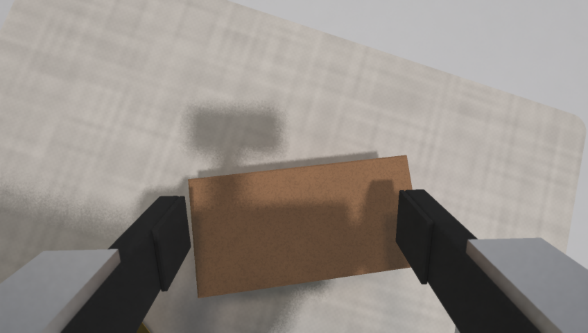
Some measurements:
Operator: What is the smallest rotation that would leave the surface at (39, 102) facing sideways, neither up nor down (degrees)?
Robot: 90°
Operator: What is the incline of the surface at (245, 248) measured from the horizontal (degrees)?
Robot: 0°
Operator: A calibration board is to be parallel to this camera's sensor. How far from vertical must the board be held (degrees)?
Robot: 81°
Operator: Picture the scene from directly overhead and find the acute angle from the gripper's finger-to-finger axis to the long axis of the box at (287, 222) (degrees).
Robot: 5°
